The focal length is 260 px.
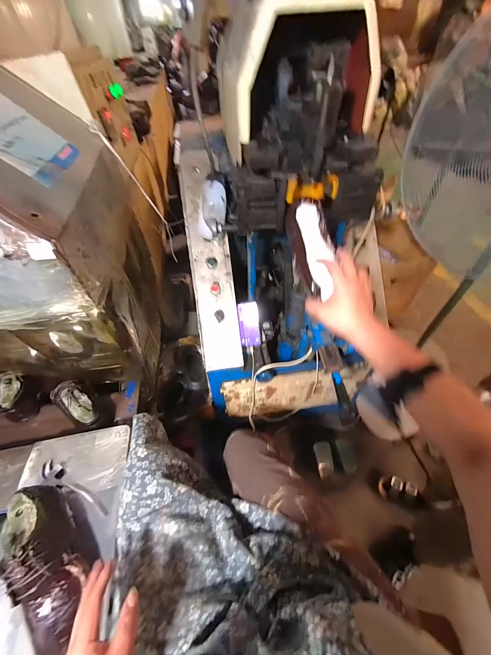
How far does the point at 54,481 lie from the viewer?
1.843ft

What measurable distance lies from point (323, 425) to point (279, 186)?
41.42 inches

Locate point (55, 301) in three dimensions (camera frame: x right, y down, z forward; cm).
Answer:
(-35.4, -4.8, 49.1)

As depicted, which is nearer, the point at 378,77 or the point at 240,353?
the point at 378,77

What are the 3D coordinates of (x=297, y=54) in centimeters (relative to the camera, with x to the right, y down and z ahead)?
(11.6, -61.3, 59.3)

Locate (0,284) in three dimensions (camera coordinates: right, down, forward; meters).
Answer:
(-0.403, -0.071, 0.433)

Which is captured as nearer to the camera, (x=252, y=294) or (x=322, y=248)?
(x=322, y=248)

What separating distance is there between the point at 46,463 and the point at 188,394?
63.9 cm

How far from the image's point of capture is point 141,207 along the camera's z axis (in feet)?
3.020

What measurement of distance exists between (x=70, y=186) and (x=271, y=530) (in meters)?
0.749

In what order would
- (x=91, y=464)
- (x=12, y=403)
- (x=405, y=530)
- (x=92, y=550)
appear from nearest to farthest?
(x=92, y=550), (x=91, y=464), (x=12, y=403), (x=405, y=530)

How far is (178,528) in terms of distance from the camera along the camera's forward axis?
472 millimetres

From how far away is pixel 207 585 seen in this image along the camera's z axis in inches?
17.11

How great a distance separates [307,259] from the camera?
477 millimetres

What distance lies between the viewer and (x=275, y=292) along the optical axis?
1224 millimetres

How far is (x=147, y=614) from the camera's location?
0.391 metres

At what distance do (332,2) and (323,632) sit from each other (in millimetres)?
885

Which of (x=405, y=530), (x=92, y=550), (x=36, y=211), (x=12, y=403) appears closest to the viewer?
(x=36, y=211)

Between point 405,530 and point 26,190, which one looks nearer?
point 26,190

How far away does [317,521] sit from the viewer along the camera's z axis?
1.640 ft

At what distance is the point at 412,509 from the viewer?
1.060 meters

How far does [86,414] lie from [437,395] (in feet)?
2.359

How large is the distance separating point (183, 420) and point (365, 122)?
1.103m
